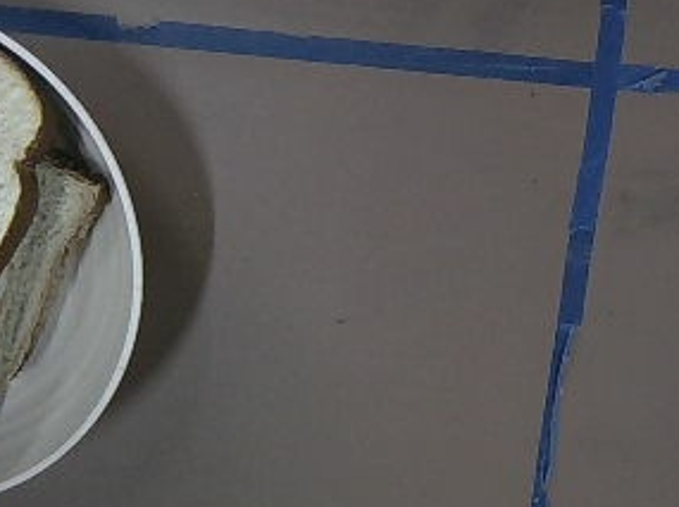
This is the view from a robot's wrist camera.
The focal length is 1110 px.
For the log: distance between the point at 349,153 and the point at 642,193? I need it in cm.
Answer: 11.7 cm
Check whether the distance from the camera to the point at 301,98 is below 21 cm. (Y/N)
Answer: N
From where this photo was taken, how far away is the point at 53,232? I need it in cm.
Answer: 40.8 cm
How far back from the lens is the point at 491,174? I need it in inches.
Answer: 17.1 in
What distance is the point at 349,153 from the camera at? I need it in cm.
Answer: 43.5 cm
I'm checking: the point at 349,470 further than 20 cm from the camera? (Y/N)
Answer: Y
